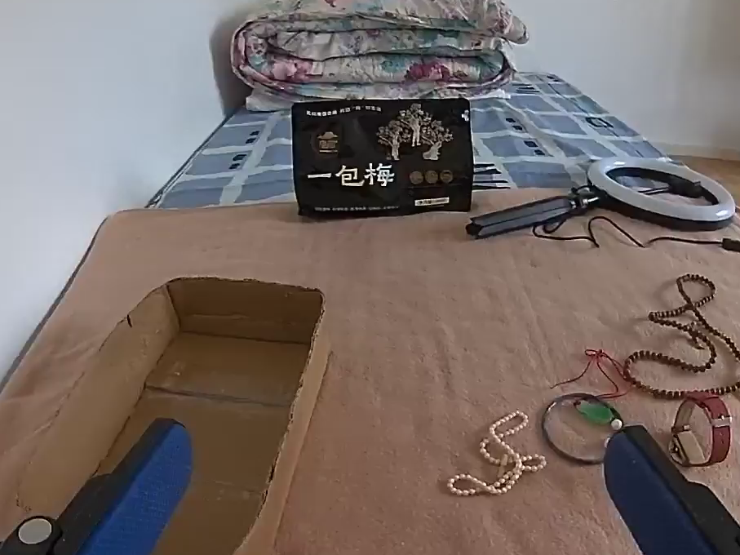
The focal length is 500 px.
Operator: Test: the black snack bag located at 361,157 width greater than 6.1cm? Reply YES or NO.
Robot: YES
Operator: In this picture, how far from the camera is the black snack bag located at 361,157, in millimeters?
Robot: 638mm
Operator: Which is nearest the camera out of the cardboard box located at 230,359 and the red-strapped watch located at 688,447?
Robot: the red-strapped watch
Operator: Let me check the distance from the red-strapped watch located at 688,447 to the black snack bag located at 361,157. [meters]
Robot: 0.504m
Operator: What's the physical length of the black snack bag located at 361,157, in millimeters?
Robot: 235mm
